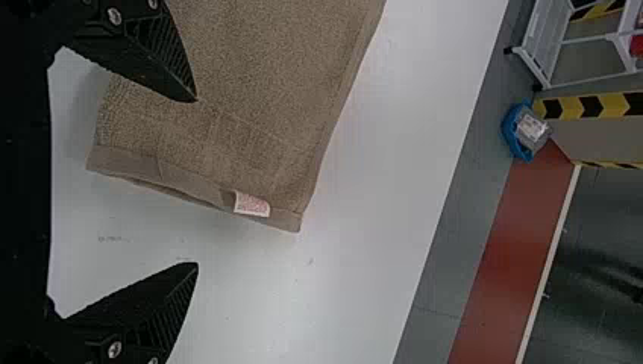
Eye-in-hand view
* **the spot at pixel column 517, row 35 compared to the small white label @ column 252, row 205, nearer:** small white label @ column 252, row 205
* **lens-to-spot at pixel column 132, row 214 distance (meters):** 0.224
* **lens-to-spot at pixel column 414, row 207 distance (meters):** 0.377
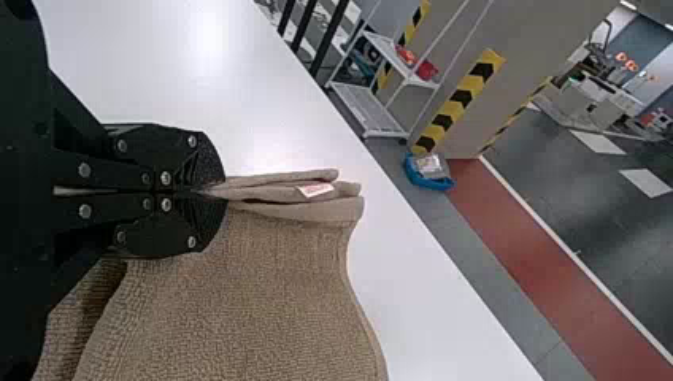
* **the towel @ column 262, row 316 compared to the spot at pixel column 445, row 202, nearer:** towel @ column 262, row 316
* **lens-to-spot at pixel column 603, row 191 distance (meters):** 4.055
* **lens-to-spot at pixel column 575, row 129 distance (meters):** 5.924
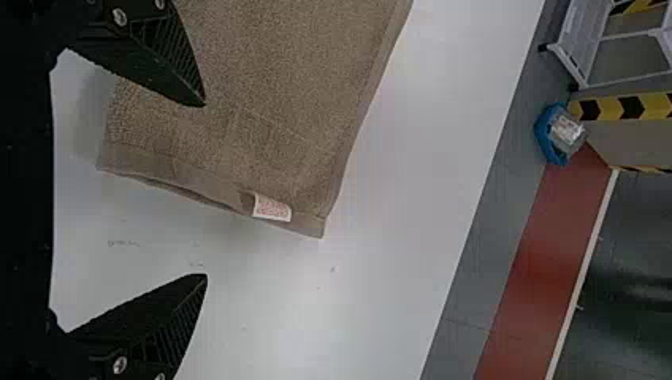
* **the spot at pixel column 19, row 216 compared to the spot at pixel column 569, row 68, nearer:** spot at pixel column 19, row 216
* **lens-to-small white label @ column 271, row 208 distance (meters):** 0.232
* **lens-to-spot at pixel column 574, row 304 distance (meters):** 2.363
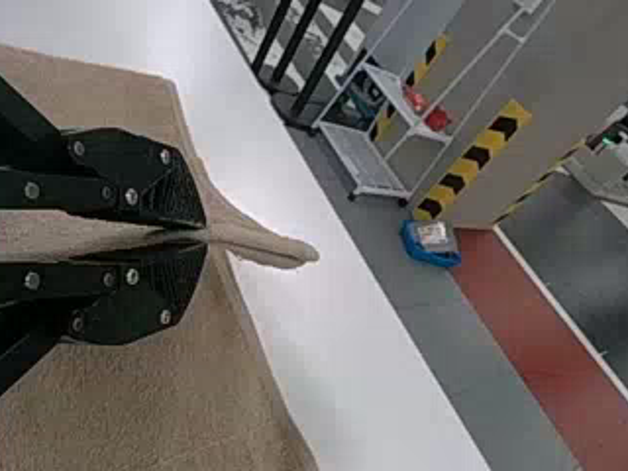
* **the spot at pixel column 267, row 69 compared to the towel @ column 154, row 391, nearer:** towel @ column 154, row 391
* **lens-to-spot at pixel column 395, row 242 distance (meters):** 2.116
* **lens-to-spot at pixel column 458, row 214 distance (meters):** 2.467
